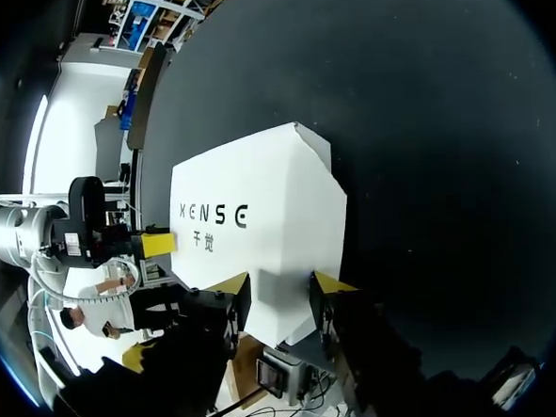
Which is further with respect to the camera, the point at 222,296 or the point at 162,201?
the point at 162,201

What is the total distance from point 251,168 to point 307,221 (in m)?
0.049

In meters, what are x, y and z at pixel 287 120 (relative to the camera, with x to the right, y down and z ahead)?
(0.008, -0.074, 0.157)

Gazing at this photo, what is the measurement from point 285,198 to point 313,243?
3.2 cm

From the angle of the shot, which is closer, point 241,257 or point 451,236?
point 451,236

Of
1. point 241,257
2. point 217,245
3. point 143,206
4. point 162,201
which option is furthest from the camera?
point 143,206

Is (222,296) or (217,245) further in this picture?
(217,245)

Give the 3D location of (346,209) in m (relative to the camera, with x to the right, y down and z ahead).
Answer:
(0.045, 0.001, 0.125)

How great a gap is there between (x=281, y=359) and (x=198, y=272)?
0.896m

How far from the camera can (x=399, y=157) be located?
0.101 meters

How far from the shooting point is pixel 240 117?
0.201 meters

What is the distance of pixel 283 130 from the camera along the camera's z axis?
0.364 ft

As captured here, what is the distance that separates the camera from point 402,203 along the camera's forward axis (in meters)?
0.101

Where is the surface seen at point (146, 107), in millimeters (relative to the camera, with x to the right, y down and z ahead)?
(-1288, -966, 1426)

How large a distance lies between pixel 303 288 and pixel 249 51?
10.70 inches

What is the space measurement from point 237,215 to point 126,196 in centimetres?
137.5

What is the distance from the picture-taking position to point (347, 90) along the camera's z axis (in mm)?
120

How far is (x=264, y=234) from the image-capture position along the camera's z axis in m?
0.119

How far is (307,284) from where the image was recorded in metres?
0.117

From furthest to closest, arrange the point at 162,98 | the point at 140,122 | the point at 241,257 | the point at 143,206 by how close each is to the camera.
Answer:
the point at 140,122
the point at 143,206
the point at 162,98
the point at 241,257

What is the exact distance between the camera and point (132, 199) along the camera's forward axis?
1072mm

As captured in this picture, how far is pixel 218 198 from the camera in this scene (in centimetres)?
15.2

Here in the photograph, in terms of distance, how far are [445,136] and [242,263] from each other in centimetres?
15.5
